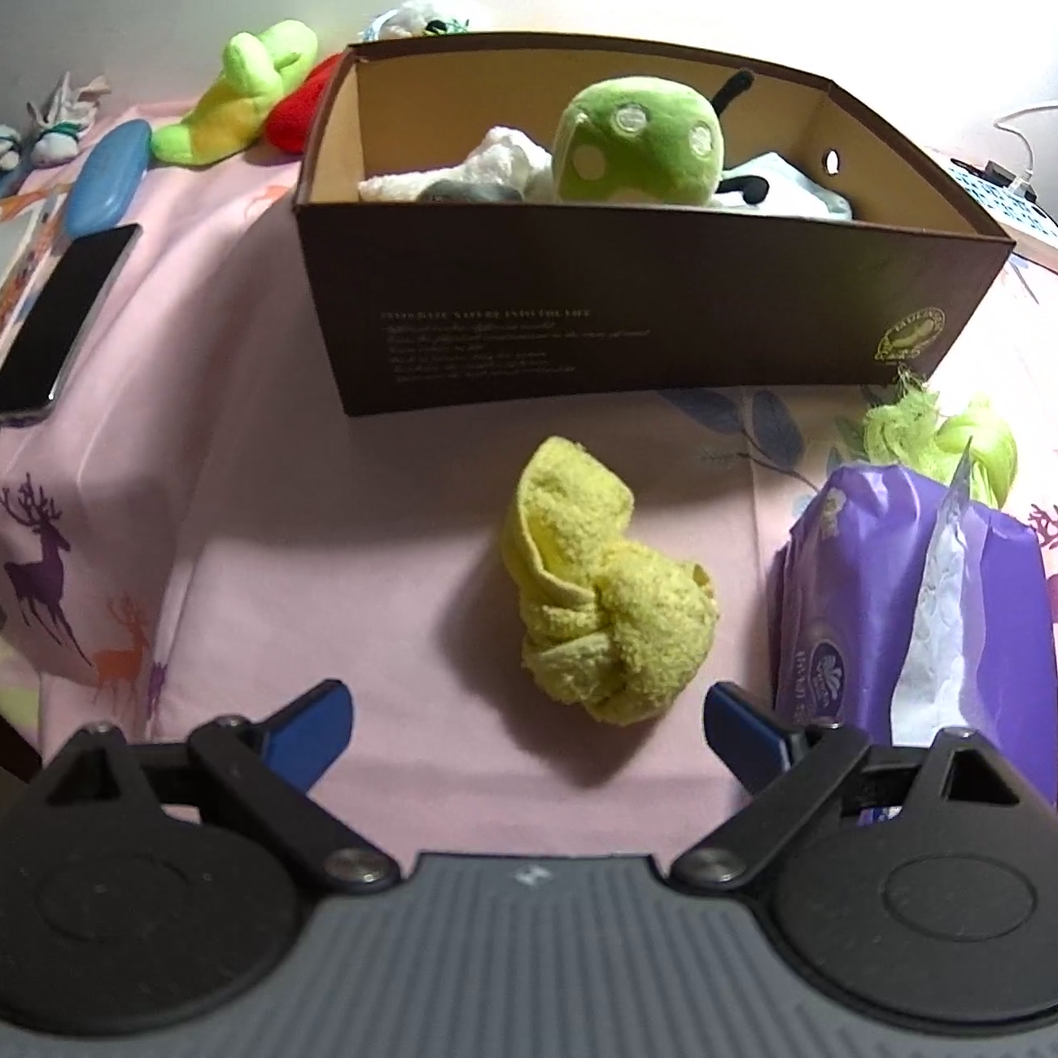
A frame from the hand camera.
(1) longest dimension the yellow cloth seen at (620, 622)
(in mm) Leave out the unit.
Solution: 80
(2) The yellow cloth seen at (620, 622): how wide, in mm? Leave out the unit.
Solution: 55
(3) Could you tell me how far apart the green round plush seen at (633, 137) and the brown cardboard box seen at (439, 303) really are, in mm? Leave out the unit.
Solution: 105
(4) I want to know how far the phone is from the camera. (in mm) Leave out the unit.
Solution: 286
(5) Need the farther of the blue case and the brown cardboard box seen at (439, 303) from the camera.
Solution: blue case
